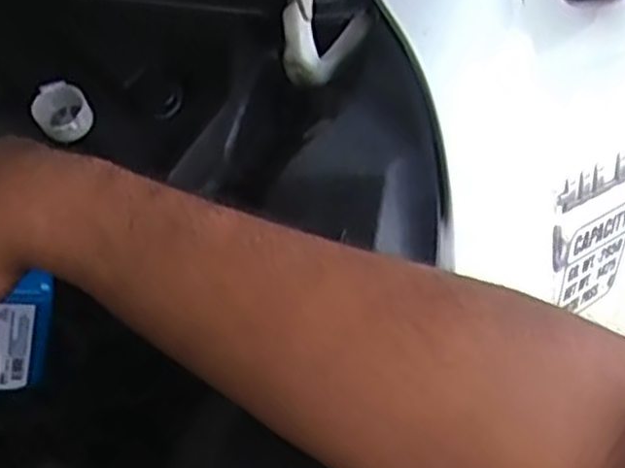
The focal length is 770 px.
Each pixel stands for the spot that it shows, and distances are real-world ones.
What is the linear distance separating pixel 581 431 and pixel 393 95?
0.26 meters

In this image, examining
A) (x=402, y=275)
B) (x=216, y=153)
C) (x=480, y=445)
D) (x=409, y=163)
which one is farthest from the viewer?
(x=216, y=153)

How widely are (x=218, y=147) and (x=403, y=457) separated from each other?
0.948 feet

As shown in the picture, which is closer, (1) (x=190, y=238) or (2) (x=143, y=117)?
(1) (x=190, y=238)

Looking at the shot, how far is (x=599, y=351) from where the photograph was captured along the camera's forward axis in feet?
0.90

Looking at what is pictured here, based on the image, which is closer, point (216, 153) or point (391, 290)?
point (391, 290)

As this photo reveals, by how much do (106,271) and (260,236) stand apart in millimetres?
59

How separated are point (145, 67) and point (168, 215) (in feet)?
0.83

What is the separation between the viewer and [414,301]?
0.27m

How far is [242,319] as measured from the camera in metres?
0.28

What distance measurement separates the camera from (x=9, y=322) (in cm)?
38.9

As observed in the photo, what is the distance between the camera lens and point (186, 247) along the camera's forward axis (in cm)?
29.0

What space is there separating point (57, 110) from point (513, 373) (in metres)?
0.37

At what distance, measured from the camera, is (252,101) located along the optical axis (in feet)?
1.75

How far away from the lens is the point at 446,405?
0.849 ft

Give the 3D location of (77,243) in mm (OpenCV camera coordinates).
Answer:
(-87, 4, 296)

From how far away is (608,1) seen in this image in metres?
0.73

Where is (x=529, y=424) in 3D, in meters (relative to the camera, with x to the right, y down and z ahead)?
(0.073, 0.065, 0.257)

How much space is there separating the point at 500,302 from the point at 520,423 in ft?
0.15

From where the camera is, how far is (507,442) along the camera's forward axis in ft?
0.84

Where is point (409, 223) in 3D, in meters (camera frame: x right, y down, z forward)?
(0.050, -0.005, 0.391)

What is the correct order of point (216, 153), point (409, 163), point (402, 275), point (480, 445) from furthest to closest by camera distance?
1. point (216, 153)
2. point (409, 163)
3. point (402, 275)
4. point (480, 445)

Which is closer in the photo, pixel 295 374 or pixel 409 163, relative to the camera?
pixel 295 374
